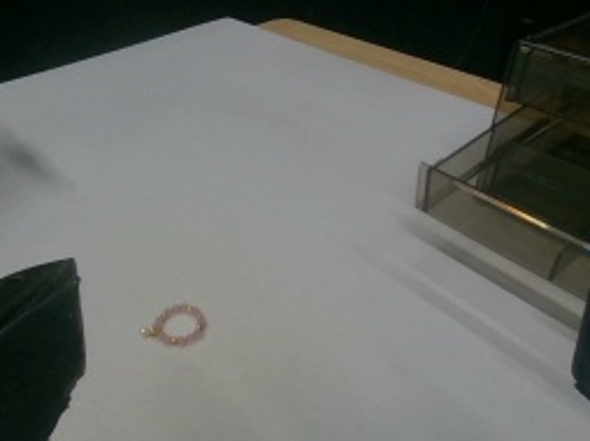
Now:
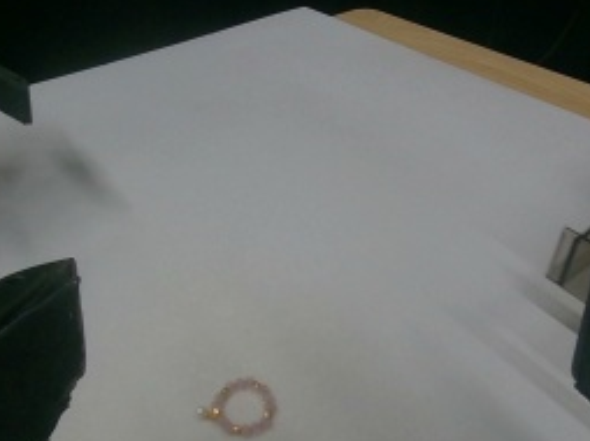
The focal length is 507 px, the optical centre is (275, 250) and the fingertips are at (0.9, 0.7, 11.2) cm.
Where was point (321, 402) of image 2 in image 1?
[243, 316]
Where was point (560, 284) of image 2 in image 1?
[425, 211]
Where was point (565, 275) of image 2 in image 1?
[427, 202]
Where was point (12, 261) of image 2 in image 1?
out of view
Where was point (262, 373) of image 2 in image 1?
[194, 300]
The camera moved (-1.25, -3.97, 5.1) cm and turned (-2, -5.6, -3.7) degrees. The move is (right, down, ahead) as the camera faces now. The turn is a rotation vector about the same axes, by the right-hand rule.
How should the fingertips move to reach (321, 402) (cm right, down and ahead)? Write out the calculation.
Same point in image 1: (243, 316)
Lens distortion: small
Without the rotation = (243, 316) rotated by (2, 5.6, 3.7) degrees = (289, 297)
Disparity in y = 297 − 402 = -105 px
Pixels from centre = 297 − 250 = 47 px
Depth = (focal length × move down − pixels from centre × move ahead) / disparity = (507 × (-3.97) − 47 × 5.1) / (-105) = (-2012.79 − 239.7) / (-105) = -2252.49 / (-105) = 21.5 cm
Right of the camera = (x − centre x) × depth / focal length = (321 − 275) × 21.5 / 507 = 2.0 cm
Down from the camera = (y − centre y) × depth / focal length = (402 − 250) × 21.5 / 507 = 6.4 cm
From the fingertips = (right, down, depth) − fingertips = (2.0, 6.4, 21.5) − (0.9, 0.7, 11.2) = (1.1, 5.7, 10.3) cm
Is that point where the fingertips would close? no
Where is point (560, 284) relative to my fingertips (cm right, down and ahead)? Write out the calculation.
Same point in image 1: (425, 211)
Lens distortion: small
Without the rotation = (425, 211) rotated by (2, 5.6, 3.7) degrees = (484, 203)
Disparity in y = 203 − 284 = -81 px
Pixels from centre = 203 − 250 = -47 px
Depth = (focal length × move down − pixels from centre × move ahead) / disparity = (507 × (-3.97) − (-47) × 5.1) / (-81) = (-2012.79 − (-239.7)) / (-81) = -1773.09 / (-81) = 21.9 cm
Right of the camera = (x − centre x) × depth / focal length = (560 − 275) × 21.9 / 507 = 12.3 cm
Down from the camera = (y − centre y) × depth / focal length = (284 − 250) × 21.9 / 507 = 1.5 cm
From the fingertips = (right, down, depth) − fingertips = (12.3, 1.5, 21.9) − (0.9, 0.7, 11.2) = (11.4, 0.8, 10.7) cm
Is that point where the fingertips would close? no
